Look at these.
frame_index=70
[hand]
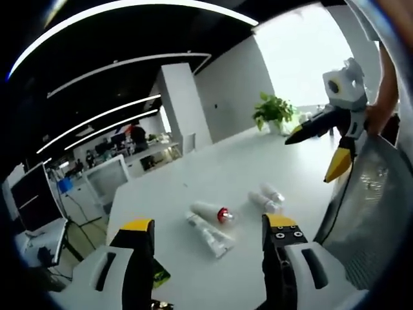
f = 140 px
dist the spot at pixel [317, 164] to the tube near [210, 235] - 0.5 m.
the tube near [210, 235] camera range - 0.3 m.
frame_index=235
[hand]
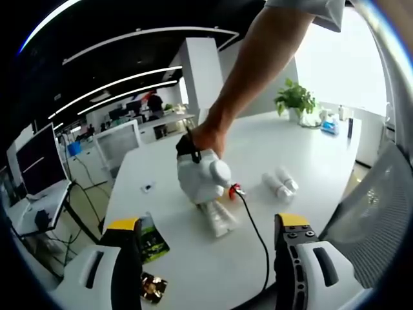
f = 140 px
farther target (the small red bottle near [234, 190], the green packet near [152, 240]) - The small red bottle.
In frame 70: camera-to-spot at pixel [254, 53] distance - 2.1 m.
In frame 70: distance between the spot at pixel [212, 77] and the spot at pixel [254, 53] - 1.5 m.
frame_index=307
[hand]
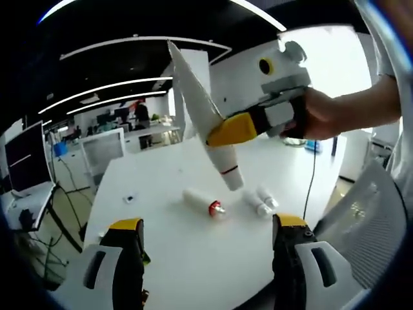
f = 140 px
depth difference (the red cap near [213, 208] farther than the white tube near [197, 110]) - 0.2 m.
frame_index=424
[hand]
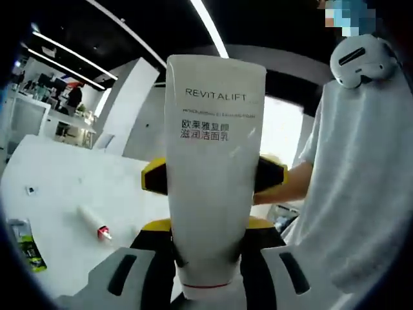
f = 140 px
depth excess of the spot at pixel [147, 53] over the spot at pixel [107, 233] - 2.0 m.
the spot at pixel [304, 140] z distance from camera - 2.2 m.
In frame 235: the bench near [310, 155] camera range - 0.5 m.
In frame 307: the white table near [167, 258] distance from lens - 0.2 m.
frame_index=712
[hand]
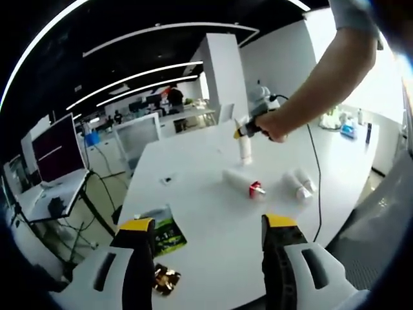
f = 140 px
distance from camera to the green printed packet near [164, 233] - 0.3 m.
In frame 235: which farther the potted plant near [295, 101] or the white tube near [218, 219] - The potted plant.
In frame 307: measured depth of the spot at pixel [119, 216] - 0.3 m.
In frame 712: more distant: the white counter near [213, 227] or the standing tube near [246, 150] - The standing tube.
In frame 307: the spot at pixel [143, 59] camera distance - 2.7 m.
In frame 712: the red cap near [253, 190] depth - 0.3 m.
